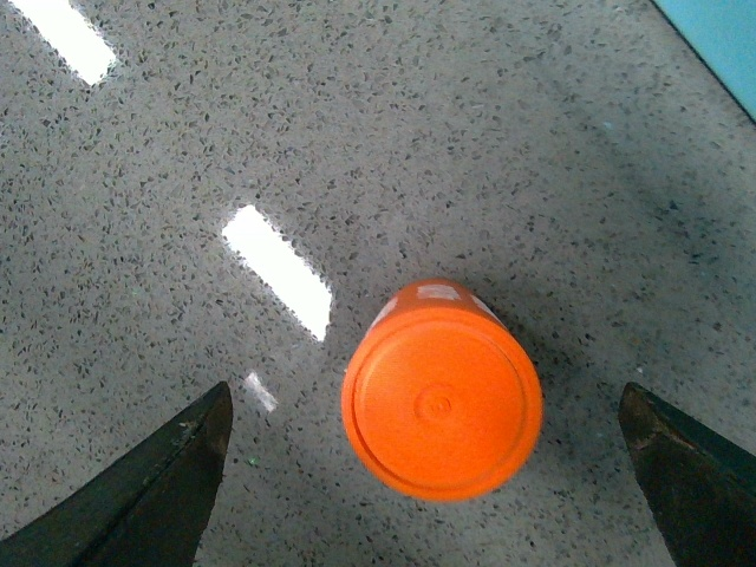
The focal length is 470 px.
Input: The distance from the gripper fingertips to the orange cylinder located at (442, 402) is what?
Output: 0.8 cm.
